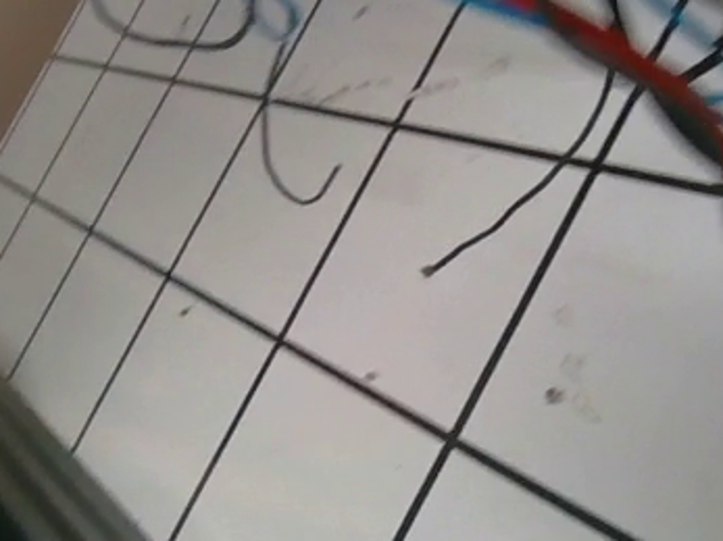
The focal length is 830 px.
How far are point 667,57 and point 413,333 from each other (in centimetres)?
12.3

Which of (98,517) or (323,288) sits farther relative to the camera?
(98,517)

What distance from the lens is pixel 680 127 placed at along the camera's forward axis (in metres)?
0.254

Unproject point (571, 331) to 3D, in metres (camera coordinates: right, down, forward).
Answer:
(0.064, 0.019, 0.248)

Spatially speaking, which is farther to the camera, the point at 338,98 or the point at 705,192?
the point at 338,98

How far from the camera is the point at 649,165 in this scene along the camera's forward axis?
0.839ft

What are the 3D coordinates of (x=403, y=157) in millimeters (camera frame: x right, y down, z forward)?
(17, -45, 331)

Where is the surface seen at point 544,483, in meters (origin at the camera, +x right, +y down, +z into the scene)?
(0.053, 0.061, 0.232)

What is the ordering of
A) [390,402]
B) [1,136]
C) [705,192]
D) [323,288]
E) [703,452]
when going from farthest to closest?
1. [1,136]
2. [323,288]
3. [390,402]
4. [705,192]
5. [703,452]

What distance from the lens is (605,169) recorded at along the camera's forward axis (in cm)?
26.6

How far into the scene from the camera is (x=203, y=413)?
345mm

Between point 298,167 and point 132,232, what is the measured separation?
0.125 m

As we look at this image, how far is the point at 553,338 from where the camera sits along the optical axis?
9.90 inches

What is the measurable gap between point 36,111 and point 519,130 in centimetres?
43.9

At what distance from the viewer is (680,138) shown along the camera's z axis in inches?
9.94

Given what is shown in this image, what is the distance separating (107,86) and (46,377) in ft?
0.680

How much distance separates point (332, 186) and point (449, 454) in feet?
0.458

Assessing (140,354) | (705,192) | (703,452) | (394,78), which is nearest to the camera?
(703,452)

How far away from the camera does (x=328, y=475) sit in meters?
0.286

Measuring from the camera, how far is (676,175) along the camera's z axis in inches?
9.76

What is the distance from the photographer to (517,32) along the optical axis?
319 millimetres

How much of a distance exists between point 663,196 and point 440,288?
0.080 m

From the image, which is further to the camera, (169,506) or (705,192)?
(169,506)
